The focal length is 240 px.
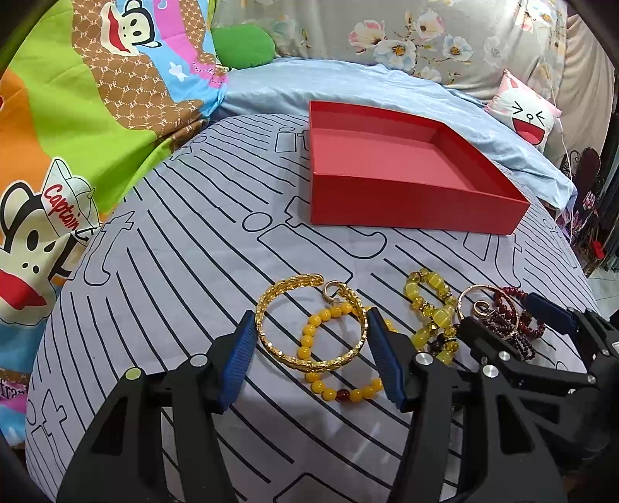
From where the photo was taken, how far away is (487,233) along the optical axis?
0.21 m

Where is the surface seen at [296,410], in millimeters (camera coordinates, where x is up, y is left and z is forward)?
(-86, 7, 107)

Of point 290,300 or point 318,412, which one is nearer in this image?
point 318,412

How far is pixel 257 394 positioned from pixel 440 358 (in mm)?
108

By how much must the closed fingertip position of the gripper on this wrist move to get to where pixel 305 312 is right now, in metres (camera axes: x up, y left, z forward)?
(-0.004, 0.002, 0.017)

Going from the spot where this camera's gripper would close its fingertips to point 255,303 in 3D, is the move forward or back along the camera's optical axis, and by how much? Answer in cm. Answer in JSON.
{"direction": "forward", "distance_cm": 1.9}

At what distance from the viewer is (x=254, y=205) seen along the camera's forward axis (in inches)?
8.43

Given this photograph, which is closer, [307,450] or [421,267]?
[307,450]

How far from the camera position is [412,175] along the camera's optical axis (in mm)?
269

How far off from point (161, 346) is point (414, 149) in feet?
1.32

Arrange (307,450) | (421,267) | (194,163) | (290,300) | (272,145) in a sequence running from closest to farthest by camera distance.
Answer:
(307,450), (290,300), (421,267), (194,163), (272,145)

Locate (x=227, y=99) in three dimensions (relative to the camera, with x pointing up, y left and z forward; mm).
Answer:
(338, 183, 430)

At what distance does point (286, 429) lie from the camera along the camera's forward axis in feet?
0.33

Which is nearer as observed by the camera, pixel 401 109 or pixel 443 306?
pixel 443 306

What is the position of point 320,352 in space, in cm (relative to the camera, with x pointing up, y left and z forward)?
(-6.0, -0.6, 13.1)

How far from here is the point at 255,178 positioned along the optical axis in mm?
244

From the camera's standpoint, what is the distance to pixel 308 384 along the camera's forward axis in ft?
0.39

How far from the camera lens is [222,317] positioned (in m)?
0.14

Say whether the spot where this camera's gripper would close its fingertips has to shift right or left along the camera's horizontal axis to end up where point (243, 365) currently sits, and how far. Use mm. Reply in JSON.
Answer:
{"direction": "left", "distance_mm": 27}

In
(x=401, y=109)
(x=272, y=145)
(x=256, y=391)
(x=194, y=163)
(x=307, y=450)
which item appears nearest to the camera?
(x=307, y=450)

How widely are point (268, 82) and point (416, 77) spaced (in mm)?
958

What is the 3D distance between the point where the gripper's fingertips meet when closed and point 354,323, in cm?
3.3

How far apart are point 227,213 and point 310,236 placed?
3.14 inches

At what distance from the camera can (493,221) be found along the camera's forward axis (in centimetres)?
19.1

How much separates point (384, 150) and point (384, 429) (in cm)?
32.9

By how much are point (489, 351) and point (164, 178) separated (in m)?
0.34

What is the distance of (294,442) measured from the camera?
0.311 feet
